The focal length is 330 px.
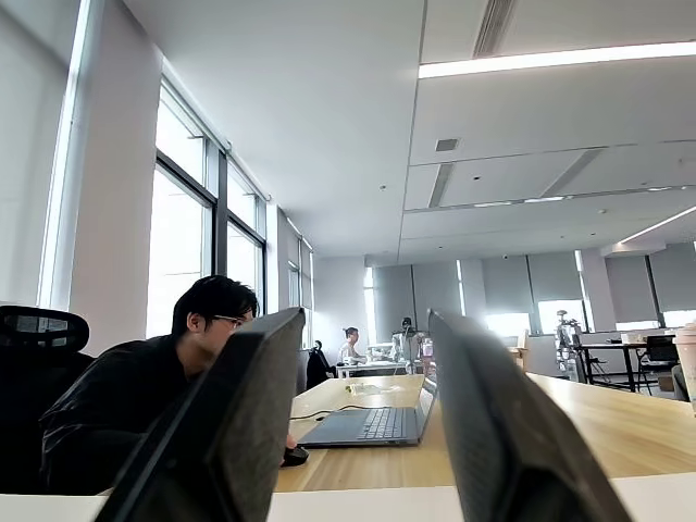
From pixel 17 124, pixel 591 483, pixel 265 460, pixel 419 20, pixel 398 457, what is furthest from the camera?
pixel 419 20

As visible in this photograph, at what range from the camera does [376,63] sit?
6.888 feet

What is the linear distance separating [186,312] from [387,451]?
647 mm

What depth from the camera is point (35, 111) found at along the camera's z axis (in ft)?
4.50

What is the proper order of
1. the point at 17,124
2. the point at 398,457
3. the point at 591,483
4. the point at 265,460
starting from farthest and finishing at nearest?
the point at 17,124, the point at 398,457, the point at 265,460, the point at 591,483

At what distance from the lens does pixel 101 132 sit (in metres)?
1.58

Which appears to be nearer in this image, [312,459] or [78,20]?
[312,459]

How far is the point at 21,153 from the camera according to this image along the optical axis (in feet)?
4.32

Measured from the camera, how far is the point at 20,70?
4.269ft

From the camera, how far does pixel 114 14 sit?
1.68 metres

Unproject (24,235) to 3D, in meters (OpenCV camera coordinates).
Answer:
(-1.350, -0.202, 1.329)

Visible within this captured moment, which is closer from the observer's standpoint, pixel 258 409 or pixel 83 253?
pixel 258 409

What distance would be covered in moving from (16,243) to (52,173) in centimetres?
36.1

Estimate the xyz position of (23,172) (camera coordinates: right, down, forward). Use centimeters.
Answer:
(-136.1, -46.1, 132.9)

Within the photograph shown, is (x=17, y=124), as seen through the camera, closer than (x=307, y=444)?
No

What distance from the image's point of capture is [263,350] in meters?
0.07

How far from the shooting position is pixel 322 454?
1.835 feet

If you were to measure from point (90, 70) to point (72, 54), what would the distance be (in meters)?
0.12

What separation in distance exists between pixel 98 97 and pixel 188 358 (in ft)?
5.01

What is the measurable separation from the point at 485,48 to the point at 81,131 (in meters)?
2.26

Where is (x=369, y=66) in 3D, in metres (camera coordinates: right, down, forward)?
(0.084, -1.397, 2.115)

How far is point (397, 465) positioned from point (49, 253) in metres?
1.71

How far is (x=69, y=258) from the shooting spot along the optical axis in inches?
55.53
